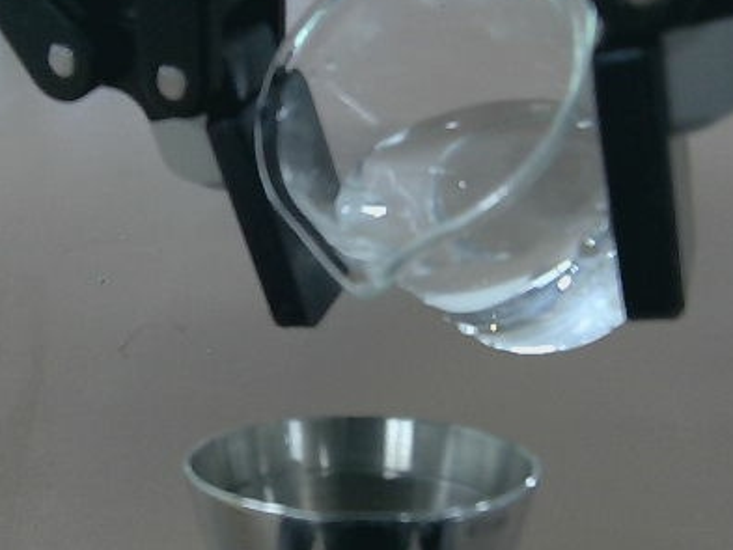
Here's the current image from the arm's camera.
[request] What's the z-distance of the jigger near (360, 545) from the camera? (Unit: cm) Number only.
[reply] 10
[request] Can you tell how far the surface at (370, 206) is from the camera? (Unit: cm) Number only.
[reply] 13
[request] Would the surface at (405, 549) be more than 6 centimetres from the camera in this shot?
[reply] yes
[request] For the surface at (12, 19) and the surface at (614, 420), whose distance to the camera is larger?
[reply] surface at (614, 420)
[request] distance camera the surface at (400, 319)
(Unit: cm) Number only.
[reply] 43
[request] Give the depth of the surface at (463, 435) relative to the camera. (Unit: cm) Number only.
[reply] 13
